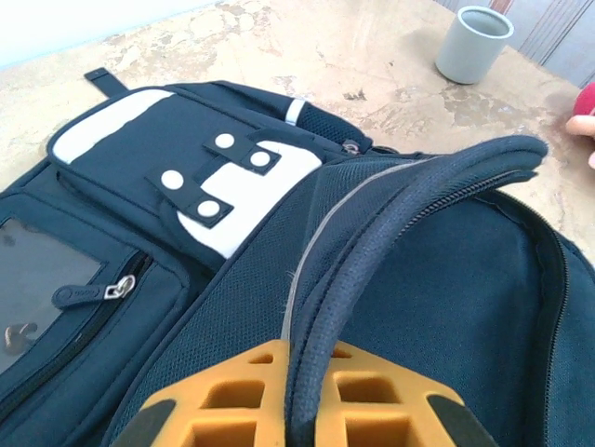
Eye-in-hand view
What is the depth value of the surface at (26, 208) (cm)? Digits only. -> 23.8
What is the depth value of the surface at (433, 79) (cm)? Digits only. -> 50.6
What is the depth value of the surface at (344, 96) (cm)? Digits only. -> 46.2
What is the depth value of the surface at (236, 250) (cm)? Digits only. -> 22.4
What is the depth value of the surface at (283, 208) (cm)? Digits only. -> 23.5
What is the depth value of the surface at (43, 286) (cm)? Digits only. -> 21.6
